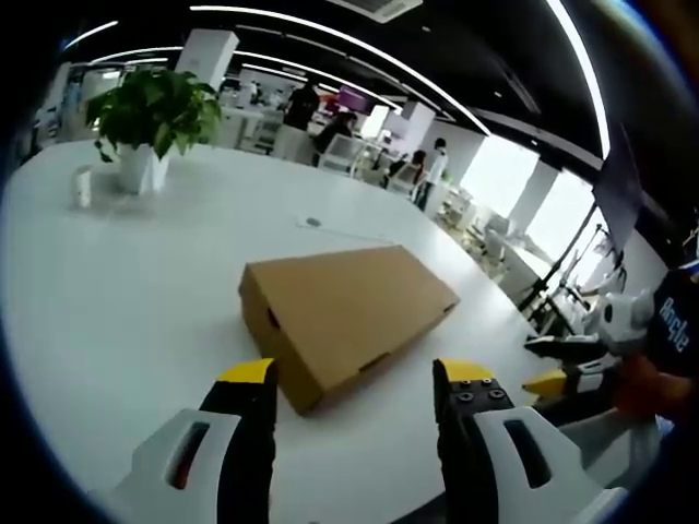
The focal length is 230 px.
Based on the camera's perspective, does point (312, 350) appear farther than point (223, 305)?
No

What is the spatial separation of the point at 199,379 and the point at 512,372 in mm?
568

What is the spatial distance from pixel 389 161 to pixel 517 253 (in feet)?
9.081

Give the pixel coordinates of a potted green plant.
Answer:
(147,121)

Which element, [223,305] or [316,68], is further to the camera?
[316,68]

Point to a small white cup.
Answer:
(82, 189)

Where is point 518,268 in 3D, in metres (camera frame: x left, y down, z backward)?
(-1.622, 0.068, -1.933)

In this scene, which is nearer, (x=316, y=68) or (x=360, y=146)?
(x=360, y=146)

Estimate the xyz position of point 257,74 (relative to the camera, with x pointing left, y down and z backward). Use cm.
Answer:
(259.3, -481.9, -409.2)

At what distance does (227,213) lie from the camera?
44.4cm

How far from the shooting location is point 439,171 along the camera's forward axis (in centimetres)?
353.5

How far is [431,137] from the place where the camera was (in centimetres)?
604.6

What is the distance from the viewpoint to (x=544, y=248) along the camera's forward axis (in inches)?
144.00

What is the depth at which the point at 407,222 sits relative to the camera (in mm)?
906

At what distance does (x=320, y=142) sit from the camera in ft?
8.339

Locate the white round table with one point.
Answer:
(121, 296)

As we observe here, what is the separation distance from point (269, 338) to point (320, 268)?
10.6 centimetres

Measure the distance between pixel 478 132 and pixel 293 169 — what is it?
6231mm

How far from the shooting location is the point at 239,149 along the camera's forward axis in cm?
267.4

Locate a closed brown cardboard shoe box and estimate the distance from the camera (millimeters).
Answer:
[350,311], 238 millimeters

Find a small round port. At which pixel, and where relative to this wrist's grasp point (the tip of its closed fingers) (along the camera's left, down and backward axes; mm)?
[314,223], offset (106, -145, -442)

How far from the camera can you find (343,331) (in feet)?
0.696
